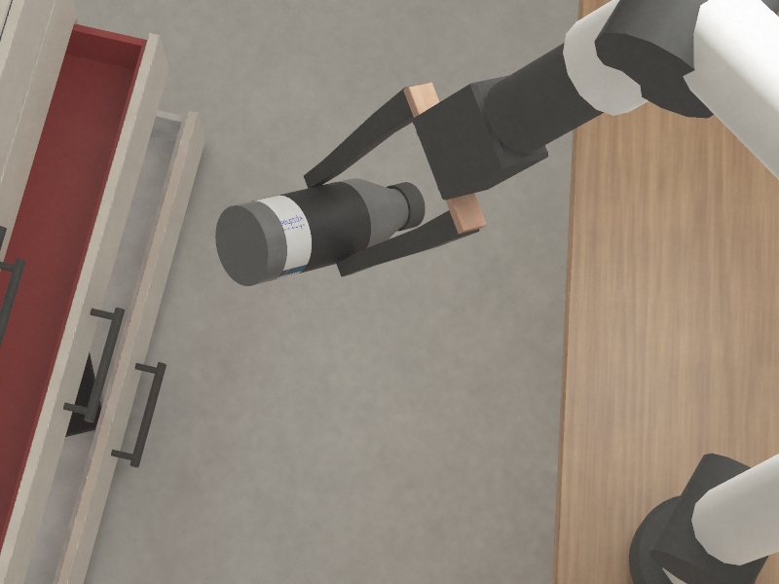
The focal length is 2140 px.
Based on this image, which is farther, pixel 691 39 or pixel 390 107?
pixel 390 107

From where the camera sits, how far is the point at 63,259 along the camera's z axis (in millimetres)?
2392

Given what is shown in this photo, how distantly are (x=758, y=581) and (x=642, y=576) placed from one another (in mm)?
99

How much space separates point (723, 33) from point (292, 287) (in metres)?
1.624

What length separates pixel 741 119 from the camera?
102.6cm

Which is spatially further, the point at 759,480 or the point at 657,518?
the point at 657,518

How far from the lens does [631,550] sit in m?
1.617

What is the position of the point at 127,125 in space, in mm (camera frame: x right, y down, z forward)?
(-286, -182, 2326)

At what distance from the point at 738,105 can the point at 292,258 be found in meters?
0.356

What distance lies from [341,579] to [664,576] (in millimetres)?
990

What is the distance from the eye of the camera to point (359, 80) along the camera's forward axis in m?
2.709

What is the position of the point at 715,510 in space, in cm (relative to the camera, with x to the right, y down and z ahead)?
(21.1, 14.2, 138.6)

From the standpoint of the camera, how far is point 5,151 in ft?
7.134

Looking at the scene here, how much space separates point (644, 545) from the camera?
1.602 metres

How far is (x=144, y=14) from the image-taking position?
2732 mm

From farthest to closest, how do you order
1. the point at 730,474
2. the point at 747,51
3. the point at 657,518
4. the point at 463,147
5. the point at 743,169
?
the point at 743,169
the point at 657,518
the point at 730,474
the point at 463,147
the point at 747,51

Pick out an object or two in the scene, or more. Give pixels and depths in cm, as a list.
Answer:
- bottle [312,228]: 129.8 cm

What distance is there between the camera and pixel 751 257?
1.698 m
